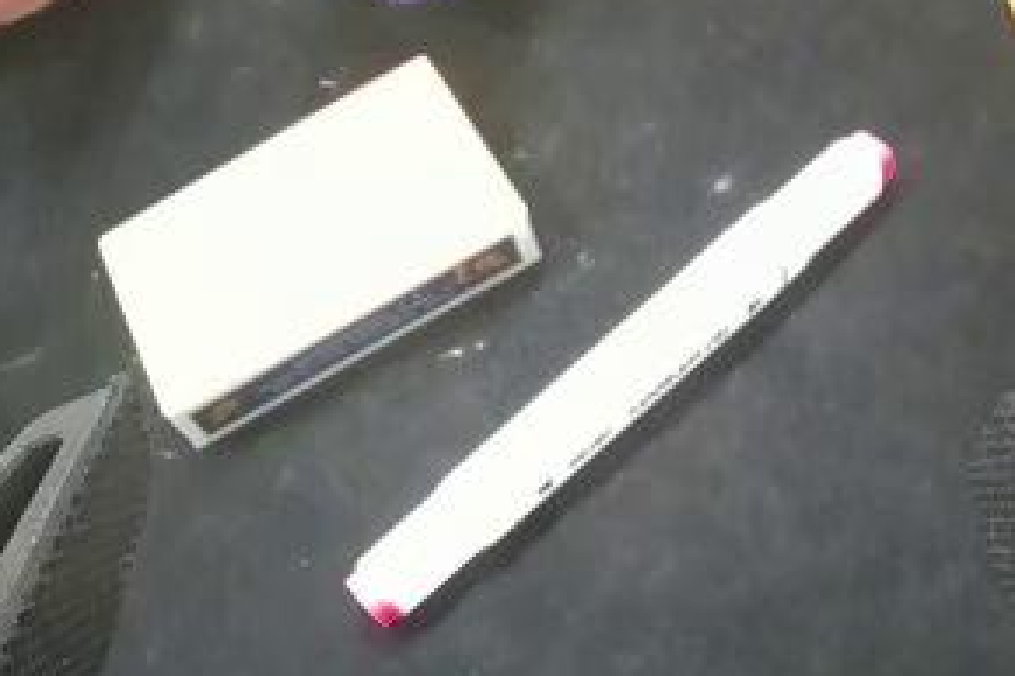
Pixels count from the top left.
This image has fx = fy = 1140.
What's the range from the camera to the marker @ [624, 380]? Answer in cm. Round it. Approximately 24 cm
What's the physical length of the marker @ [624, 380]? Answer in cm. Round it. Approximately 15 cm
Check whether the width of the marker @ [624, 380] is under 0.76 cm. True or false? False
